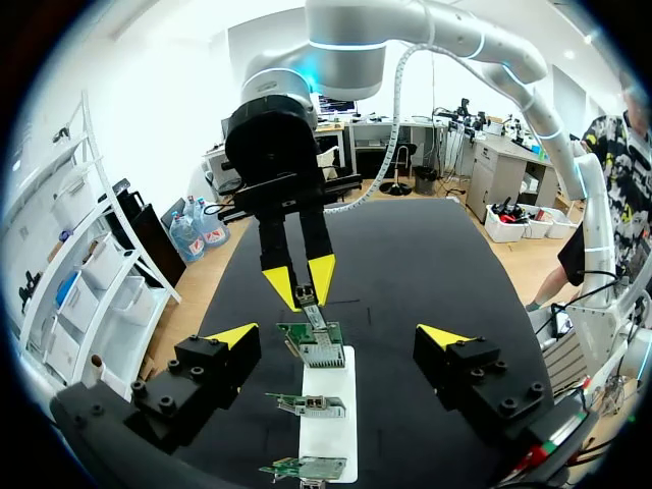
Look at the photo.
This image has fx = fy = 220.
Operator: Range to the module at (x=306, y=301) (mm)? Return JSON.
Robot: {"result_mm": 176}
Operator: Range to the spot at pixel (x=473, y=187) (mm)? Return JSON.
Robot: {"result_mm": 1776}
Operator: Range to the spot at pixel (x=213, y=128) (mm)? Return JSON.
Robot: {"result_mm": 2317}
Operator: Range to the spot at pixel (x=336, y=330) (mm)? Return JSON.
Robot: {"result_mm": 212}
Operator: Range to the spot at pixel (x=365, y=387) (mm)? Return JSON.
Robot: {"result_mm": 272}
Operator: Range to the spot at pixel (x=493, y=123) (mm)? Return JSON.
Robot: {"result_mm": 1783}
